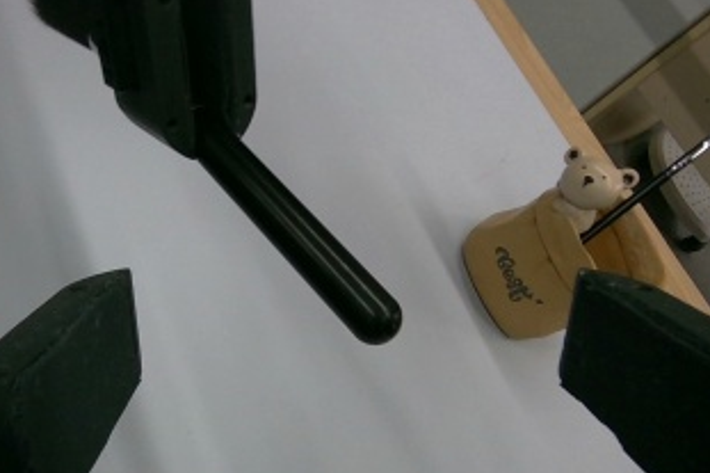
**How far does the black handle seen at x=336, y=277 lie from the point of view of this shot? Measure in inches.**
4.3

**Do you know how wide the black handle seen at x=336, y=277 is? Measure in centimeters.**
1.1

